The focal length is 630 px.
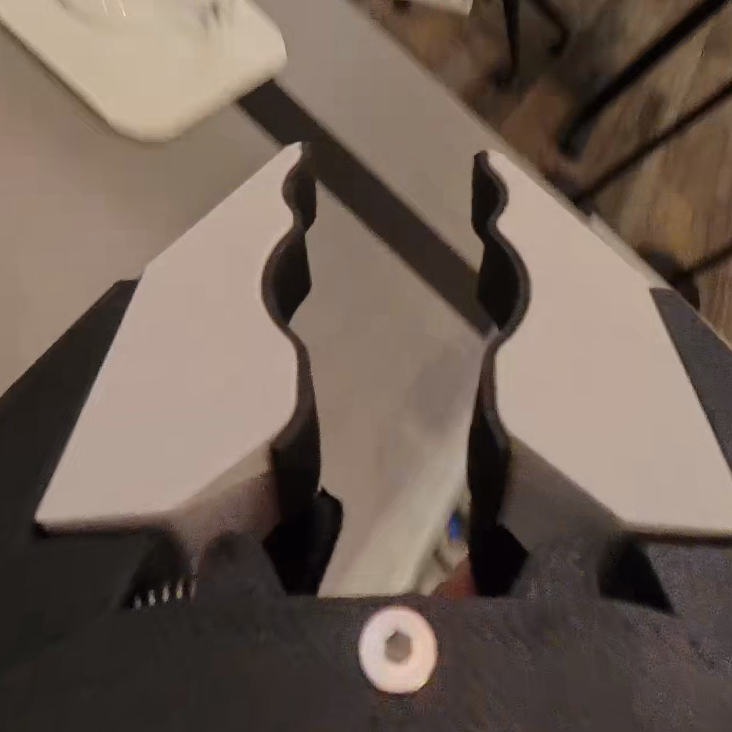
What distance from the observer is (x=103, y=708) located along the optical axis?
0.179 ft

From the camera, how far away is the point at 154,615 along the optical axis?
2.32 inches

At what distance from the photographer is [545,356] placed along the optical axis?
0.082 metres

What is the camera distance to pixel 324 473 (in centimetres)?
38.3

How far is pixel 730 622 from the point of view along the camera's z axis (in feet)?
0.199

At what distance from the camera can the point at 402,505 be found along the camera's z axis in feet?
1.309

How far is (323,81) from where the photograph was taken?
0.474 m

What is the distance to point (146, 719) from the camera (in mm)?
54
